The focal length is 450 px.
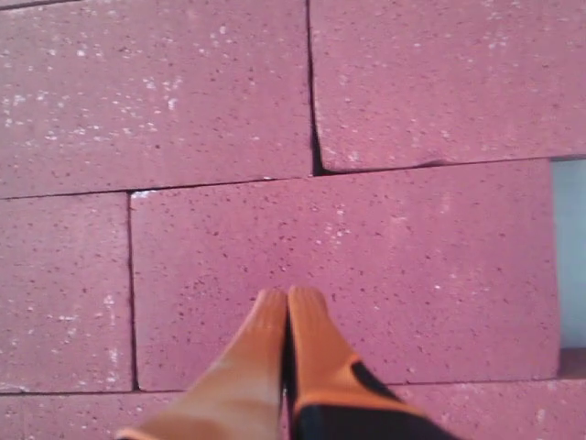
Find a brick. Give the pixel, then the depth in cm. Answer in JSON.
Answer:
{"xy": [348, 275], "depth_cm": 25.5}

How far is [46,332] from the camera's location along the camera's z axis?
27.6cm

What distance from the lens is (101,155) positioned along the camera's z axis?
275 mm

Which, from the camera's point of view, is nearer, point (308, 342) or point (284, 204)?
point (308, 342)

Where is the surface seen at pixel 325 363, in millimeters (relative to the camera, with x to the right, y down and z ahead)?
(6, 29, 81)

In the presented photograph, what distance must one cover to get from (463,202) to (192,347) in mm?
175

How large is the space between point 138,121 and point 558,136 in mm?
237

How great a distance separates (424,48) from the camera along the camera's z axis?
253mm

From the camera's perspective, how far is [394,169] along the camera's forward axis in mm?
254

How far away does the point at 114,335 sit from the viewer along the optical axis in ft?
0.888

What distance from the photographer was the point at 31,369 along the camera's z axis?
0.276m

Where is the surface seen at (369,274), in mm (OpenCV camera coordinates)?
(44, 42, 254)

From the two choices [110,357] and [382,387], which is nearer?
[382,387]

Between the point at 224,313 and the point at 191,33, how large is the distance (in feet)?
0.545

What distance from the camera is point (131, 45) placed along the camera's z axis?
0.899 feet

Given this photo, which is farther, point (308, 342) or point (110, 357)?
point (110, 357)

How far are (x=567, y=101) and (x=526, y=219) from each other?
0.066 m

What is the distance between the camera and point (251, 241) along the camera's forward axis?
0.262m
